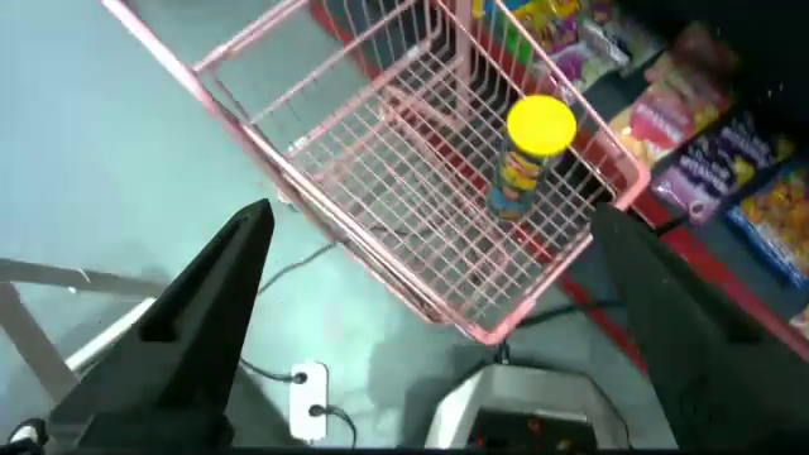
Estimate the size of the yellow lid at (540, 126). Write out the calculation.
True size: about 6.8 cm
Edge pixels: (507, 126), (575, 126)
Size in the image = 575 - 507 = 68 px
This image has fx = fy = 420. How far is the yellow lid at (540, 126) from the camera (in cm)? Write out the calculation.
Depth = focal length * true size / size in the image = 420 * 6.8 / 68 = 42.0 cm
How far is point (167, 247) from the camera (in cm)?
121.2
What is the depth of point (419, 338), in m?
1.161
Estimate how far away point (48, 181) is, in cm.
126.8
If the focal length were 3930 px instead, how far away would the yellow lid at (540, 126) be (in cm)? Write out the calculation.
Depth = focal length * true size / size in the image = 3930 * 6.8 / 68 = 393.0 cm
